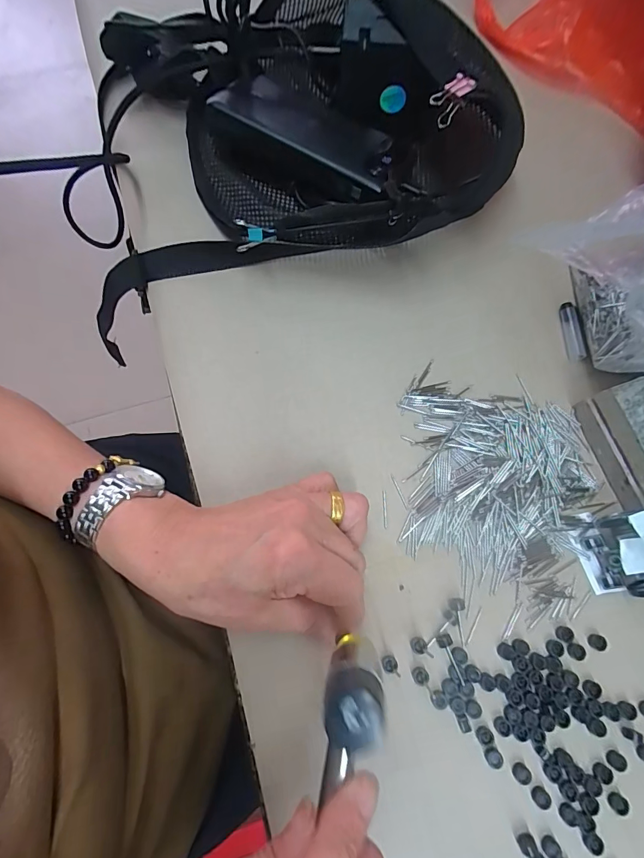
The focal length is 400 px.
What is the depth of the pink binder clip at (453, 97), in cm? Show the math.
Endpoints: (474, 79), (438, 128)
True span ≈ 4.1 cm
Span in pixels = √((474 − 438)² + (128 − 79)²) = 61 px
Distance from the camera = focal length × true span / span in pixels = 400 × 4.1 / 61 = 26.9 cm
